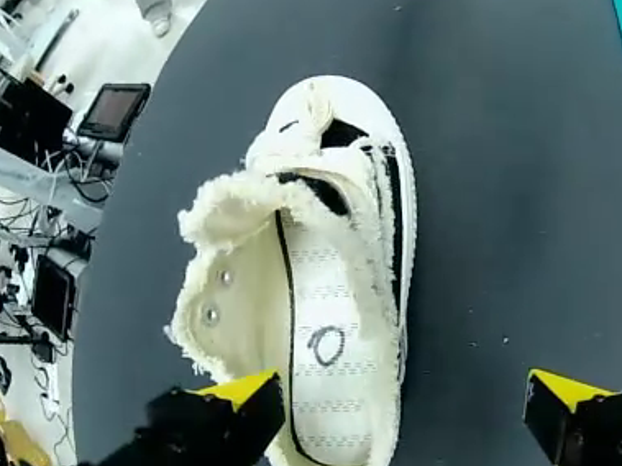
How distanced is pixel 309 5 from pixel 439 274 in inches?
10.97

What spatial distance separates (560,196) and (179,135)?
314 millimetres

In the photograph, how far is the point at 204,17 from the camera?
1.055 feet

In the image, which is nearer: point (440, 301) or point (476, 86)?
point (440, 301)

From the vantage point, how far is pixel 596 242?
0.607 feet

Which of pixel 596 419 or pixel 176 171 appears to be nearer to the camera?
pixel 596 419

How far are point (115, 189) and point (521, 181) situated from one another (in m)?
0.348

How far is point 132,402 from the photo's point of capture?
0.811ft

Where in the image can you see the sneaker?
(330,319)

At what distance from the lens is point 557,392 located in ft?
0.211

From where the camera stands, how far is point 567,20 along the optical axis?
8.91 inches

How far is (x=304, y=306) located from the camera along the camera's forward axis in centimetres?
21.7

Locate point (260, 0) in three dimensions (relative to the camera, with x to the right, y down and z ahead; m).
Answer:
(-0.071, -0.243, 0.307)

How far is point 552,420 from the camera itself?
0.208 ft

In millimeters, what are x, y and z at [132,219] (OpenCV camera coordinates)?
(-162, -13, 279)

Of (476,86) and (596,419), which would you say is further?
(476,86)

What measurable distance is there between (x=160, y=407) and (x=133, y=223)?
0.789ft

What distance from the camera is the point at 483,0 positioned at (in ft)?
0.819
